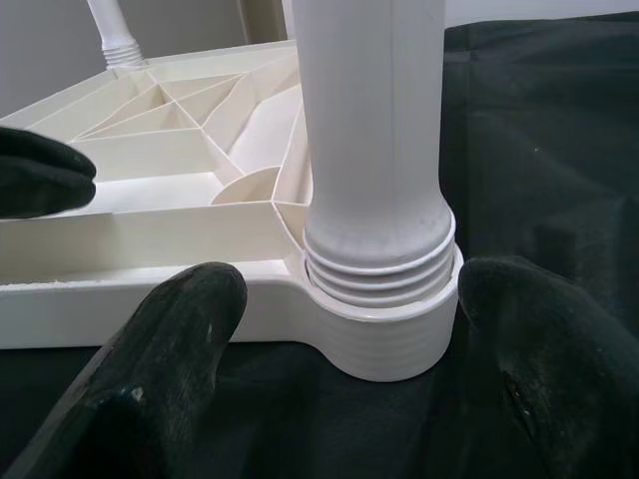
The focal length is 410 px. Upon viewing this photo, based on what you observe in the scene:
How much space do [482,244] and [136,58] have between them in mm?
428

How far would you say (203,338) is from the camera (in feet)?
0.241

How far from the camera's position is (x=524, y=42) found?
0.481 m

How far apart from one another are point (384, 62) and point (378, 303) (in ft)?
0.214

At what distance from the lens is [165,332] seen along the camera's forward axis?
0.066m

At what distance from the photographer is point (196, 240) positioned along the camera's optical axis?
0.545 ft

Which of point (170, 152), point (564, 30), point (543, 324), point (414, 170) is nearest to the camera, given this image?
point (543, 324)

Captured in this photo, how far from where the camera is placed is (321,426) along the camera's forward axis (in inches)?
5.09

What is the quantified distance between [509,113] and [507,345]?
1.028 feet

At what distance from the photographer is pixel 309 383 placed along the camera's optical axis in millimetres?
142

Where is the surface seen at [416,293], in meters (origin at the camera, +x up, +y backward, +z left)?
(-0.017, -0.118, -0.028)

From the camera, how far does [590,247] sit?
0.180 meters

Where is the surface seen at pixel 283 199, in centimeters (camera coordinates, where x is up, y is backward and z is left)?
(1.5, -17.2, 1.6)

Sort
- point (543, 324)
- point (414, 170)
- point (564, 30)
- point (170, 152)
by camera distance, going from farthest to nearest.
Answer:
point (564, 30), point (170, 152), point (414, 170), point (543, 324)

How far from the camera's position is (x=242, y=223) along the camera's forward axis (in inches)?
6.23

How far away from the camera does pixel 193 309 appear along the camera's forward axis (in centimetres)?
7.3

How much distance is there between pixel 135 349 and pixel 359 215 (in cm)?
6.6

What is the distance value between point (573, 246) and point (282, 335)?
13.6 cm

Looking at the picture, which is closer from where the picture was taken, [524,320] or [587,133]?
[524,320]

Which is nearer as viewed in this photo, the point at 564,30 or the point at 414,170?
the point at 414,170

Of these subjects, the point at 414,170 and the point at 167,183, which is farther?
the point at 167,183

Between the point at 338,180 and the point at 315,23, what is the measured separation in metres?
0.037

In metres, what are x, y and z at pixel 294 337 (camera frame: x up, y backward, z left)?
(-0.039, -0.152, 0.010)
